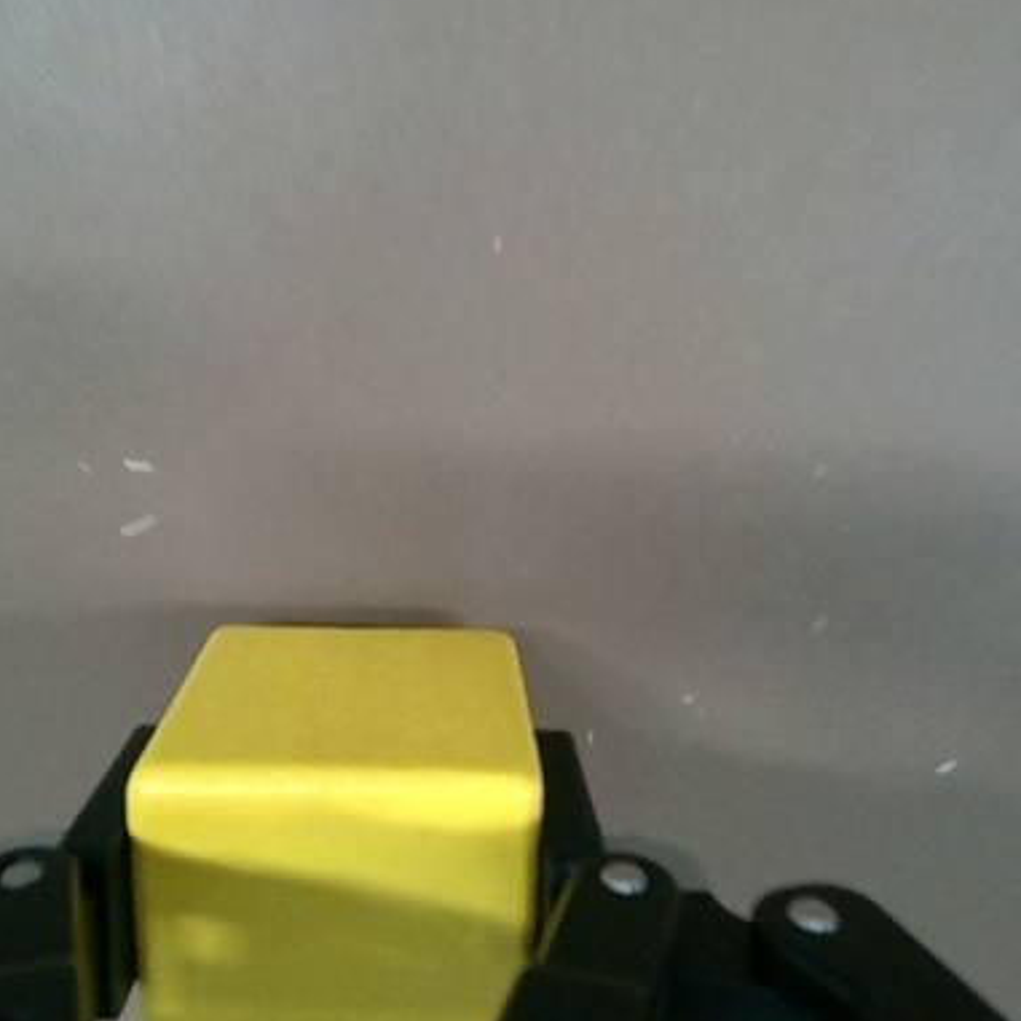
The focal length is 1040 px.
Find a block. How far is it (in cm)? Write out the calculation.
Pixel: (336, 797)
Endpoints: (132, 838), (537, 838)
Span in the image = 537 − 132 = 405 px
Real span ≈ 4.9 cm
Depth = focal length × real span / span in the image = 1040 × 4.9 / 405 = 12.6 cm
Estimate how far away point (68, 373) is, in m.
0.178
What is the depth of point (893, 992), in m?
0.095
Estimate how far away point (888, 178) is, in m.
0.168
